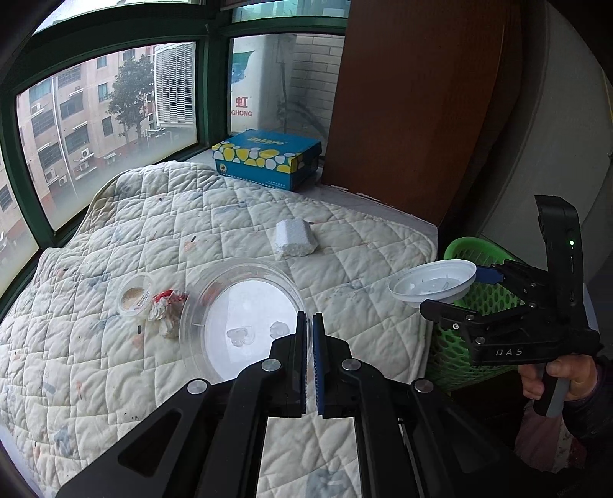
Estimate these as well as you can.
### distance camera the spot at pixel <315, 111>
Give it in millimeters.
Approx. 1036 mm

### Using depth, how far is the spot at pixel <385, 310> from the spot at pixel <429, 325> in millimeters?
Approx. 74 mm

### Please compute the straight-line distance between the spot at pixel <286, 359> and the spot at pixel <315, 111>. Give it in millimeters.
Approx. 1247 mm

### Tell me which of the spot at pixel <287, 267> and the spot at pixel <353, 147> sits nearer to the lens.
The spot at pixel <287, 267>

